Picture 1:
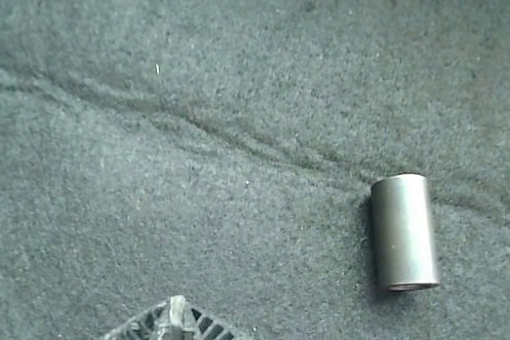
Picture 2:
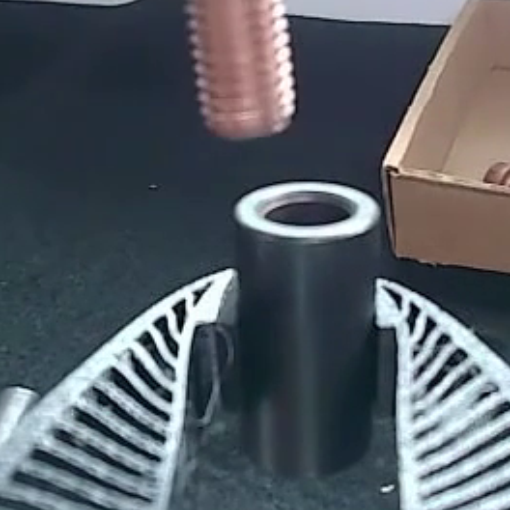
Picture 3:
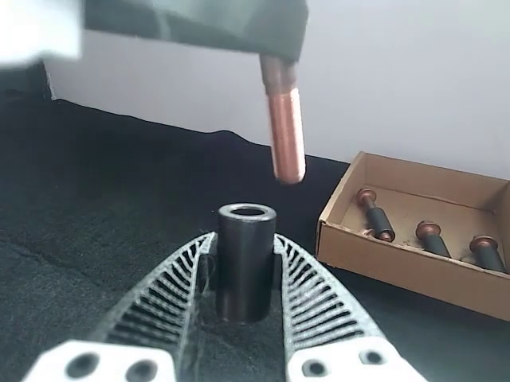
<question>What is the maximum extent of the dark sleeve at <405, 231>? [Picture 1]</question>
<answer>3.3 centimeters</answer>
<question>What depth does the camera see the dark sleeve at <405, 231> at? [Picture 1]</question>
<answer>13.4 centimeters</answer>
